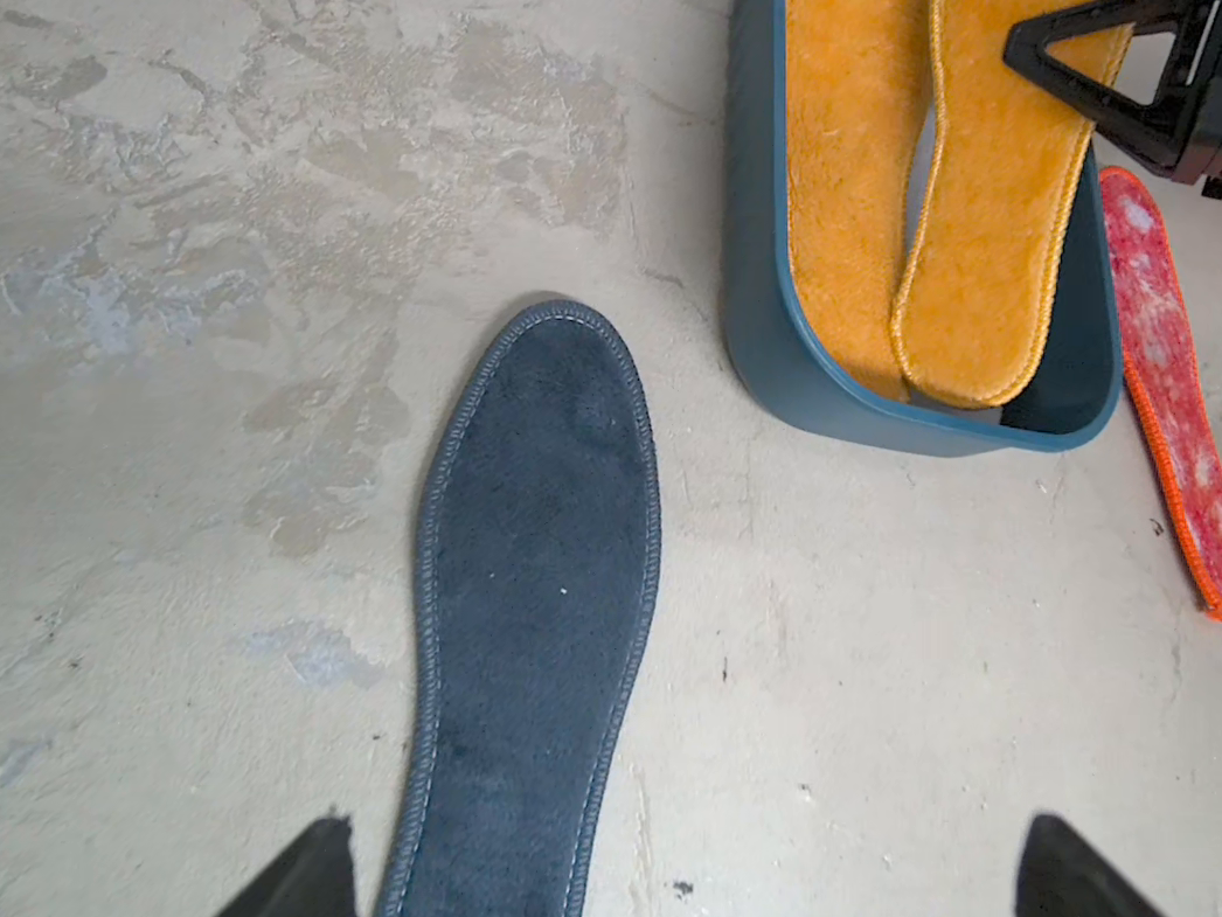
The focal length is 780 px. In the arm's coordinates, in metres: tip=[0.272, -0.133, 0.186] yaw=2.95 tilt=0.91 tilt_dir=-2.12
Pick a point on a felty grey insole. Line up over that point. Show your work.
Felty grey insole: at (530, 572)
Spot straight below the gripper: (467, 771)
Offset right in the image ≈ 0.015 m
Offset up in the image ≈ 0.056 m
Image right, in the arm's axes = (cos(yaw), sin(yaw)) = (cos(2.95), sin(2.95)) = (-0.982, 0.190)
Image up, in the arm's axes = (-sin(yaw), cos(yaw)) = (-0.190, -0.982)
Move = offset right × image right + offset up × image up = 0.015 × (-0.982, 0.190) + 0.056 × (-0.190, -0.982) = (-0.025, -0.052) m
Goal = tip + move = (0.272, -0.133) + (-0.025, -0.052) = (0.247, -0.185) m
Length of the move = √((-0.025)² + (-0.052)²) = 0.058 m
Lined up before moving (within 0.02 m)? 0.058 ≥ 0.02, so no
